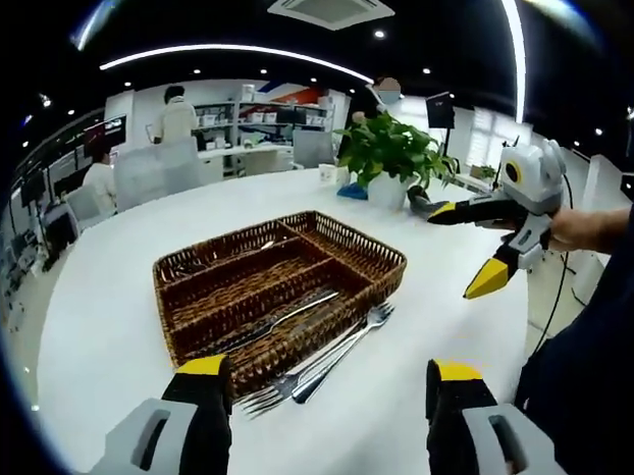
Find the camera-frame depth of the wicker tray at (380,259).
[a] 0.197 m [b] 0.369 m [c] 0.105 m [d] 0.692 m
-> b
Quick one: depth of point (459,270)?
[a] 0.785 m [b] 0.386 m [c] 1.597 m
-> b
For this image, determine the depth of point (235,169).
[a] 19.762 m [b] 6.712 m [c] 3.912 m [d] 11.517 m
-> c
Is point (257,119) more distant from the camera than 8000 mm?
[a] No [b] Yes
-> a
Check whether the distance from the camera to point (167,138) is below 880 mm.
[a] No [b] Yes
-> a
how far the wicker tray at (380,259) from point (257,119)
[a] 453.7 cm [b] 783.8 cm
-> a
